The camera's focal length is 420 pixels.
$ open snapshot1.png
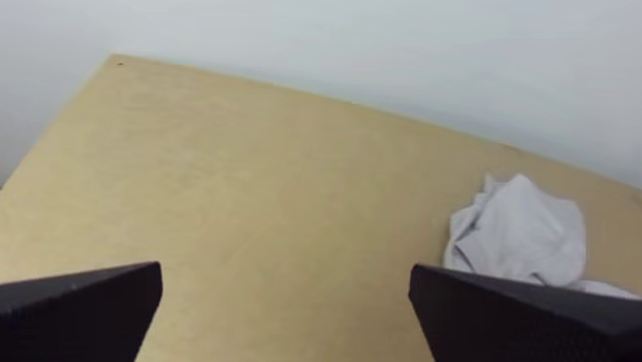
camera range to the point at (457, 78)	56.0 centimeters
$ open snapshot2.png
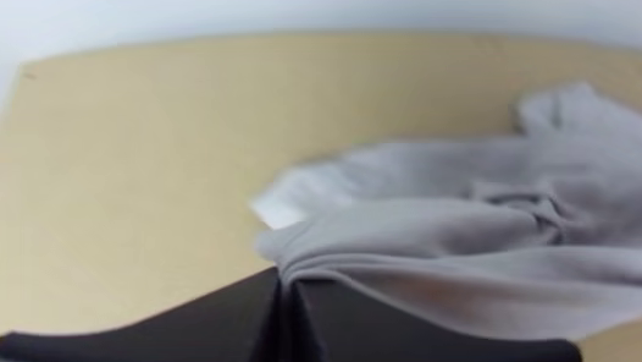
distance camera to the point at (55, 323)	28.2 centimeters
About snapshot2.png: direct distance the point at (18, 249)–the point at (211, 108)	23.3 centimeters
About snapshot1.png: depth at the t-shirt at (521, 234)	42.7 centimeters
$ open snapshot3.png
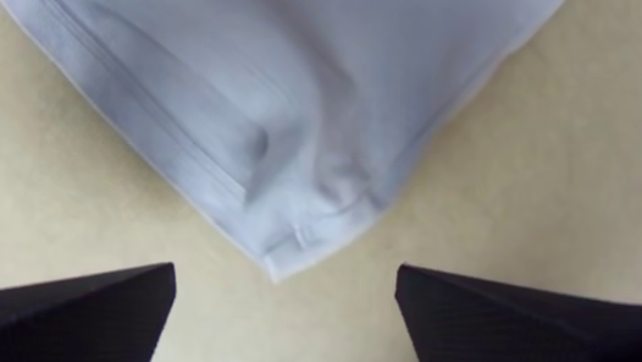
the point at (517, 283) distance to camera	16.5 centimeters
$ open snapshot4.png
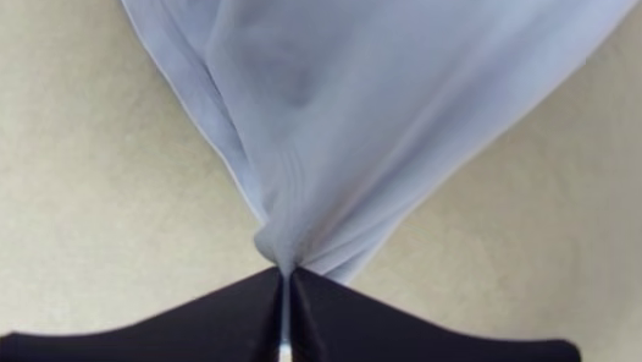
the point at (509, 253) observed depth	20.3 centimeters
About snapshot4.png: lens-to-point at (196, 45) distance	18.1 centimeters
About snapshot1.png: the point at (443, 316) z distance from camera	9.4 centimeters
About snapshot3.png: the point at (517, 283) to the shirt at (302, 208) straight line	10.0 centimeters
